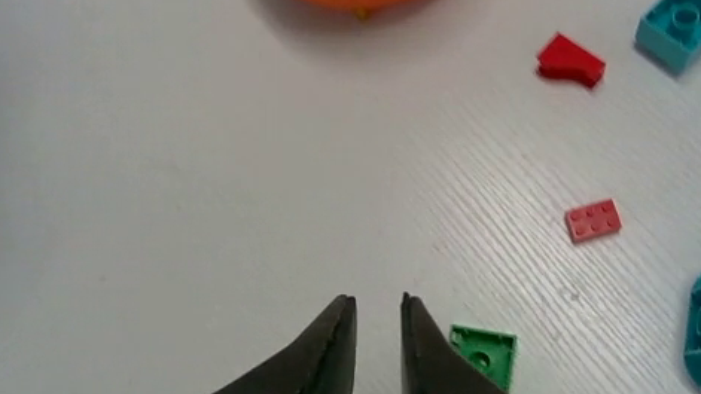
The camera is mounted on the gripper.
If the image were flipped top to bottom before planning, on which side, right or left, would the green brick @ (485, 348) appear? right
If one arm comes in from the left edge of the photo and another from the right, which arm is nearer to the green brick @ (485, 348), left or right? right
